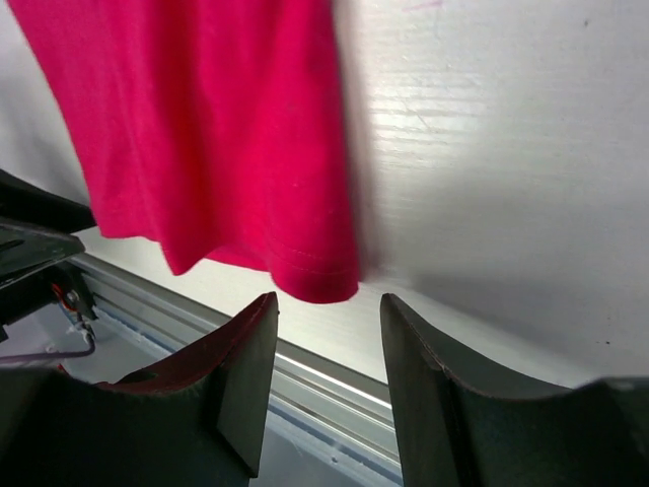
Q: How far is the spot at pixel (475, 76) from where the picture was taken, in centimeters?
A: Around 10.3 cm.
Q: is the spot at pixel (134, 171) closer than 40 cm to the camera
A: Yes.
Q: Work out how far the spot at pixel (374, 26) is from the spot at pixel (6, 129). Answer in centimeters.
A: Around 37.5 cm.
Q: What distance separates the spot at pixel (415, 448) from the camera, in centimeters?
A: Around 8.8 cm.
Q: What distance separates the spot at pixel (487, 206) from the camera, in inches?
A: Around 4.7 in.
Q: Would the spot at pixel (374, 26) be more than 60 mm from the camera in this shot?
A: Yes.
